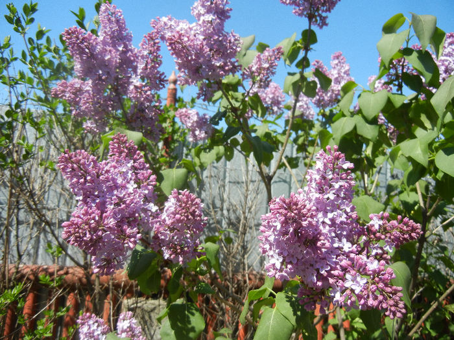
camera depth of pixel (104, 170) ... 49.8 cm
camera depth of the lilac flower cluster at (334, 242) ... 43.9 cm
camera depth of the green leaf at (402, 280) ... 49.4 cm
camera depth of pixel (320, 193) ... 45.3 cm
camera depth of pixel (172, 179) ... 63.1 cm
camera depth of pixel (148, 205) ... 51.9 cm
